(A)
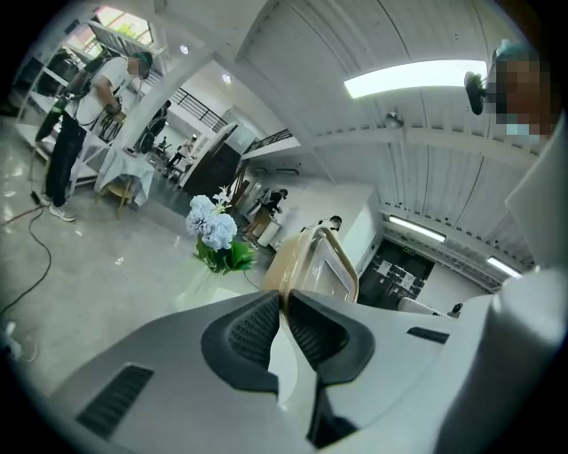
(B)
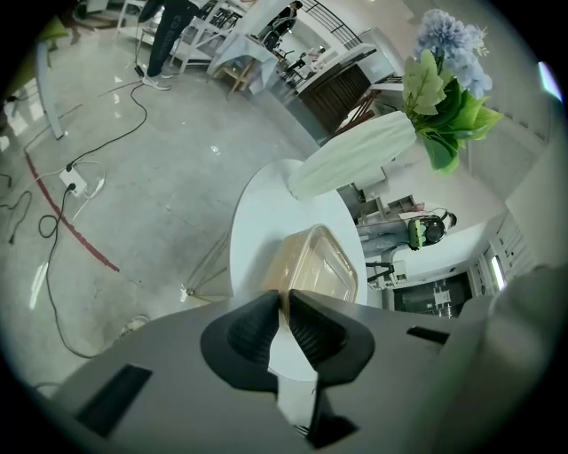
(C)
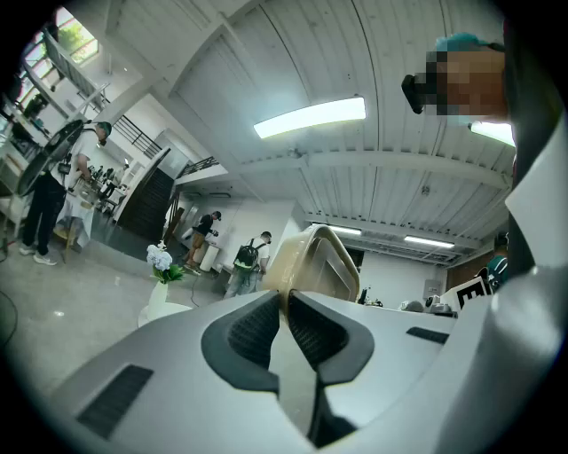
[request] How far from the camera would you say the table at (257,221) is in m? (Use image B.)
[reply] About 0.18 m.
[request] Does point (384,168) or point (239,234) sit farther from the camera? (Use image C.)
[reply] I'd go with point (239,234).
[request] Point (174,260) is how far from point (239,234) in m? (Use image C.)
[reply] Around 1.85 m, point to point.
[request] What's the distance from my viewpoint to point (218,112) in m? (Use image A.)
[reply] Looks like 4.99 m.
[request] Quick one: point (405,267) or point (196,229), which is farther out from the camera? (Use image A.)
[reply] It would be point (405,267).
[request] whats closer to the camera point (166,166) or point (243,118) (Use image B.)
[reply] It's point (166,166).
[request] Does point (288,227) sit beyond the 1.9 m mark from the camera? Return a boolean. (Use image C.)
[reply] True
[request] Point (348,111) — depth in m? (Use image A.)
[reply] 1.51 m from the camera.
